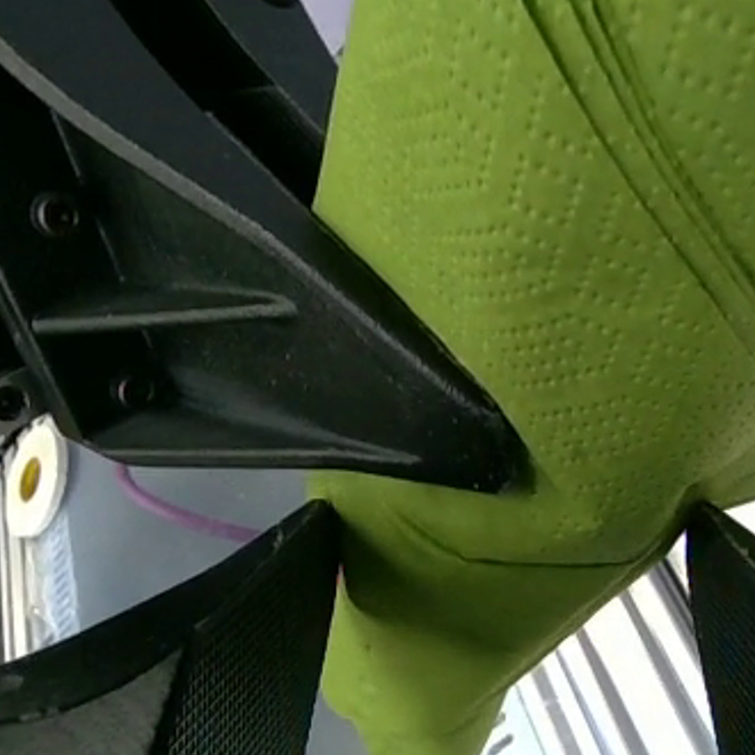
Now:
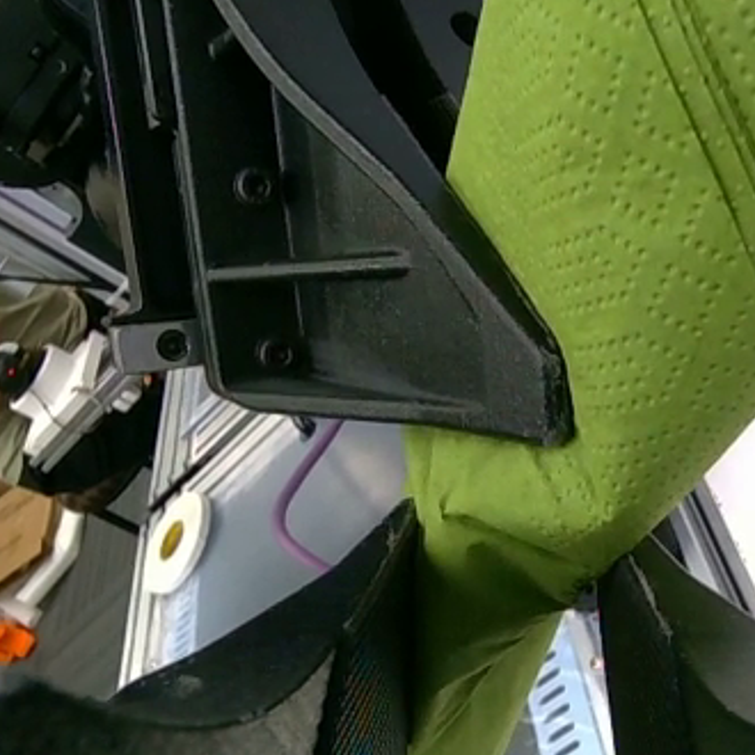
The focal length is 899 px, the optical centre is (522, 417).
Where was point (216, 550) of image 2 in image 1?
[79, 487]
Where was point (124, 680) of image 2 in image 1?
[6, 630]
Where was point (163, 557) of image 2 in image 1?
[24, 497]
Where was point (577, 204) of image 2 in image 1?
moved
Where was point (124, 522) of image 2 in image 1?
out of view
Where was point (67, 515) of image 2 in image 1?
out of view
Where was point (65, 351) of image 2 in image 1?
out of view
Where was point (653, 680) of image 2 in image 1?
on the gripper
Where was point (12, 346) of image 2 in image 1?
out of view
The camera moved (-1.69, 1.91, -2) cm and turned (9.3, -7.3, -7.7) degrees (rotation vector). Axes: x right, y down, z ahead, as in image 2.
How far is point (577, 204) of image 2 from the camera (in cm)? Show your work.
In image 1: it moved, so can't triangulate
Estimated depth ~ 9.8 cm
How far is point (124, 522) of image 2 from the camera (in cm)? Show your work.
In image 1: out of view, so can't triangulate
Estimated depth ~ 177.8 cm
